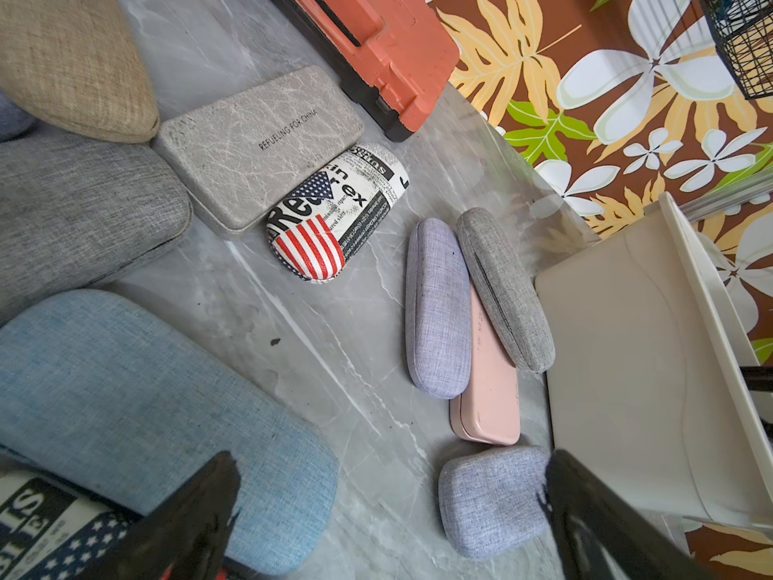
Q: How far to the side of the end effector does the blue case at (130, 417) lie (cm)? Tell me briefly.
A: 10.3 centimetres to the left, more or less.
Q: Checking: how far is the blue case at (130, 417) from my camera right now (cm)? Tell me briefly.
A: Close to 12.9 centimetres.
